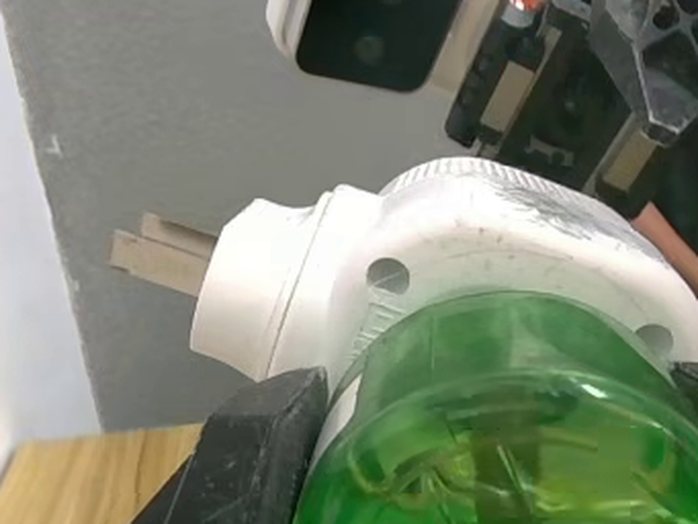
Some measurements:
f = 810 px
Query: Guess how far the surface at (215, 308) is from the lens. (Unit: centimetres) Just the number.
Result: 11.3
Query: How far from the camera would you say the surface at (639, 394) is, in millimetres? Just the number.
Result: 69
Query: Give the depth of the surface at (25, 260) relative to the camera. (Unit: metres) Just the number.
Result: 0.650
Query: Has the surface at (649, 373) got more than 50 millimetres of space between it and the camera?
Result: yes
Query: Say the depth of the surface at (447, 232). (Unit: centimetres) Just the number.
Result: 9.5
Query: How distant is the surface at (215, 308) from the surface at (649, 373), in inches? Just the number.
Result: 2.3
